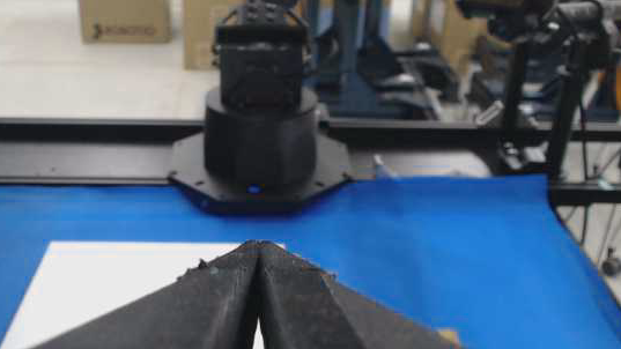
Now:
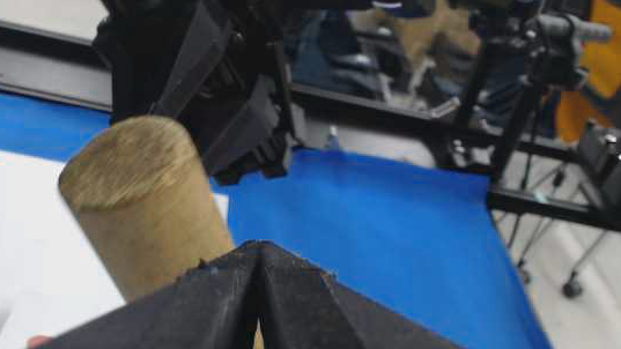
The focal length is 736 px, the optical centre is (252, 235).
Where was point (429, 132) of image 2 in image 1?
[476, 141]
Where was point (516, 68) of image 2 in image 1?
[555, 59]
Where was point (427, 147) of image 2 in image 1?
[477, 156]
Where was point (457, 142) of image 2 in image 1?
[508, 145]
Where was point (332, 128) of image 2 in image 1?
[376, 157]
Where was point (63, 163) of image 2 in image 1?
[123, 242]
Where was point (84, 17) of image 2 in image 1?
[130, 96]
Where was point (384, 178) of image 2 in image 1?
[438, 196]
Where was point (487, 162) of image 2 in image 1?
[542, 159]
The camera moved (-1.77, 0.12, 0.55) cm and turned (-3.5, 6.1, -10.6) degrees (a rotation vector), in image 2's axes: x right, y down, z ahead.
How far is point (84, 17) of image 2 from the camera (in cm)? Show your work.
Match in image 1: (130, 96)
Lens distortion: small
Corrected for the turn = (130, 96) rotated by (3.5, -6.1, 10.6) degrees = (79, 17)
Shift in x = 79 - 84 = -5 px, too small to triangulate
Depth by eye ≈ 271.1 cm
